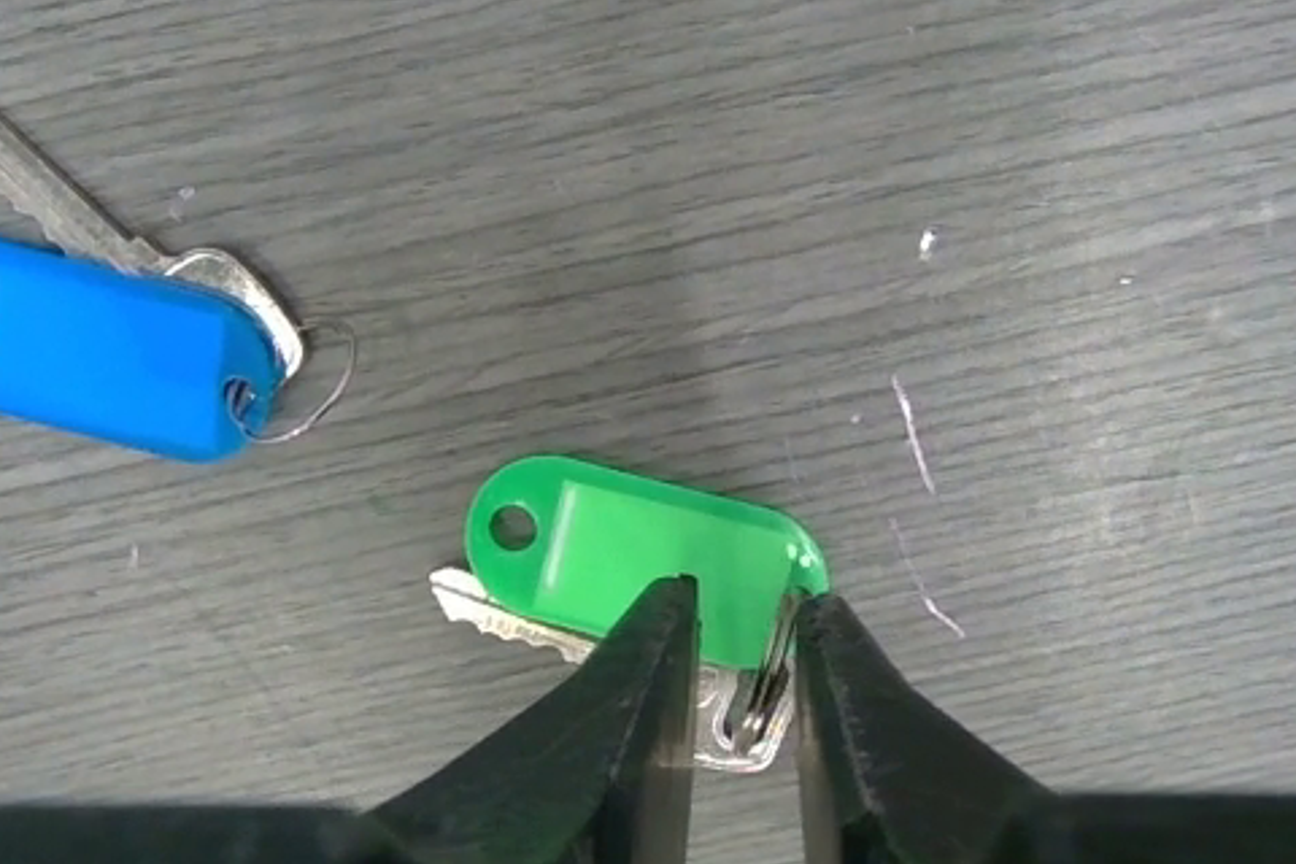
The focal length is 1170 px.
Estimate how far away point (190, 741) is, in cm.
16.2
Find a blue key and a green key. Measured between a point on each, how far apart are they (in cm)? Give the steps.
Blue key: pixel (68, 344), depth ≈ 14.2 cm
Green key: pixel (584, 530), depth ≈ 15.2 cm
Offset across the image ≈ 6.6 cm
Depth offset = 15.2 - 14.2 = 1.0 cm
Straight-line distance = √(offset across the image² + depth offset²) = √(6.6² + 1.0²) = 6.7 cm
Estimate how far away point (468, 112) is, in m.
0.142
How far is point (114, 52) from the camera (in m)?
0.139
